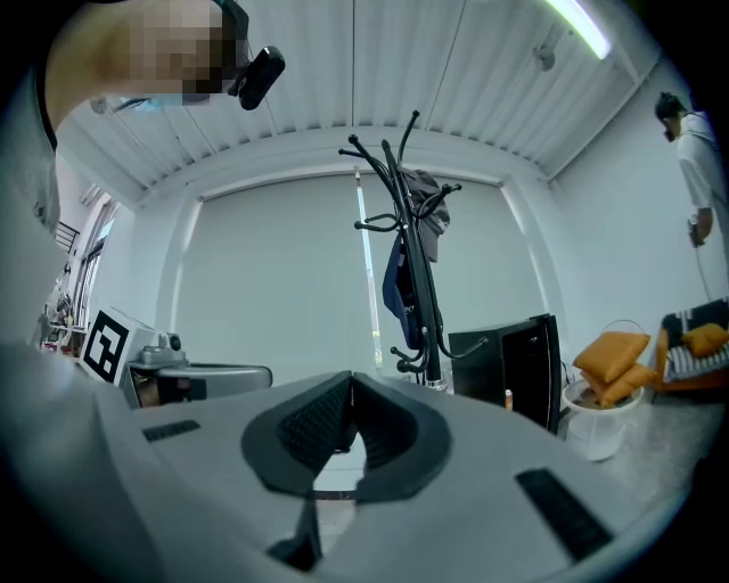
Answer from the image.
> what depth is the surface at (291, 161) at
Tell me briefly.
Measured from the camera, the surface at (291, 161) is 4.4 feet away.
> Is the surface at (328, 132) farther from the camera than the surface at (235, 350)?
yes
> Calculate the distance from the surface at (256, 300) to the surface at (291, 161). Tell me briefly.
The estimated distance from the surface at (291, 161) to the surface at (256, 300) is 4.3 feet.
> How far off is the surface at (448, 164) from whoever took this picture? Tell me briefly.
Seen from the camera, the surface at (448, 164) lies at a depth of 4.8 feet.
